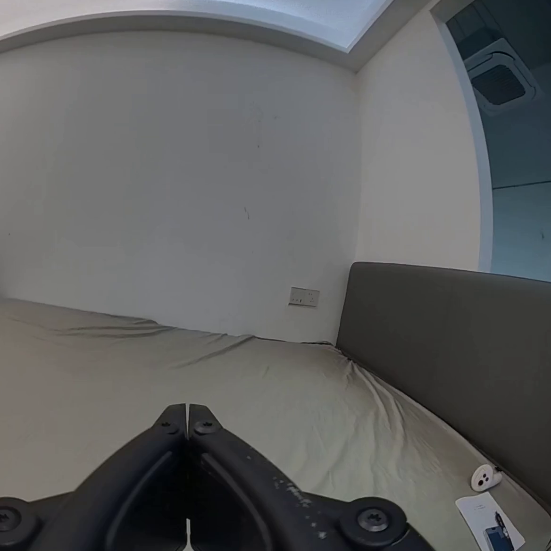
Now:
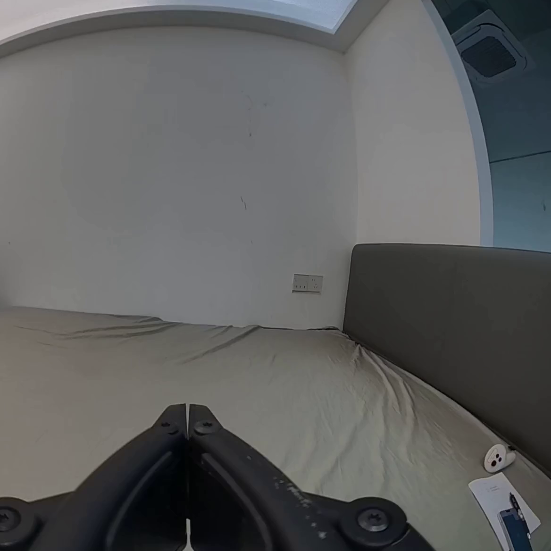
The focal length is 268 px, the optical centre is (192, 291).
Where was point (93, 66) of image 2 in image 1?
[108, 64]
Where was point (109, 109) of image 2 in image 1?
[121, 108]
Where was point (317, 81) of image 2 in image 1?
[328, 98]
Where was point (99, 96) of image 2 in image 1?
[112, 95]
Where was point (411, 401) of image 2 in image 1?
[401, 419]
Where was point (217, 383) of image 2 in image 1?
[211, 390]
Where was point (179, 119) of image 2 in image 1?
[190, 124]
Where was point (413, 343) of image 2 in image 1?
[405, 362]
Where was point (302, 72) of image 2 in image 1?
[314, 88]
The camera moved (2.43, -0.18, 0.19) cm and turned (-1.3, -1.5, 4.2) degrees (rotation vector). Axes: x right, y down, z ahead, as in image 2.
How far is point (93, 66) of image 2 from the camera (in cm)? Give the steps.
Match in image 1: (108, 64)
Lens distortion: too large to triangulate
Estimated depth: about 119.8 cm
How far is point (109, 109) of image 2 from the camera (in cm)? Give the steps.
Match in image 1: (121, 108)
Lens distortion: too large to triangulate
Estimated depth: about 125.1 cm
